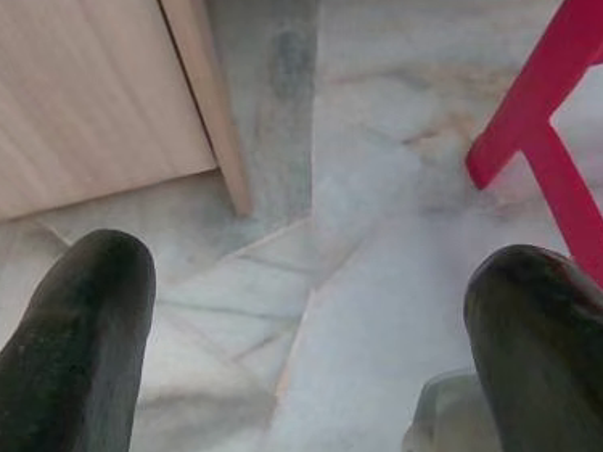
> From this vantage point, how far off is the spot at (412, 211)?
~63.4 cm
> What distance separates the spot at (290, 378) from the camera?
~57.1 cm
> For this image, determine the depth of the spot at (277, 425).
~55.5 cm
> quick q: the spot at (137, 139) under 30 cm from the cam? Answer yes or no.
no
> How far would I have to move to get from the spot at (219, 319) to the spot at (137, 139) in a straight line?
~19.2 cm
